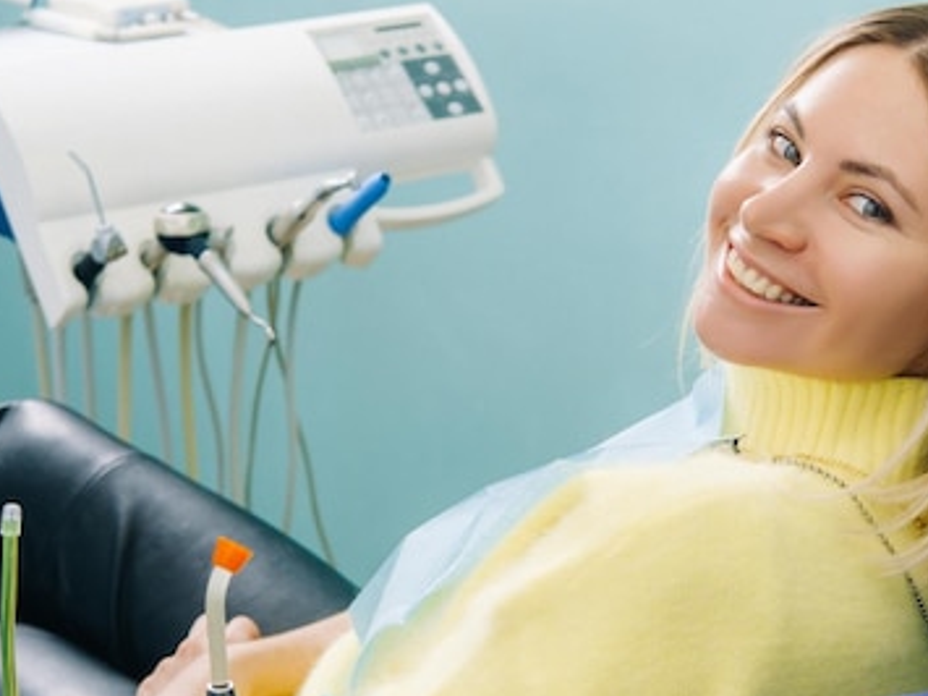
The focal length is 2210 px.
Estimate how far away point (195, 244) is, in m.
2.148
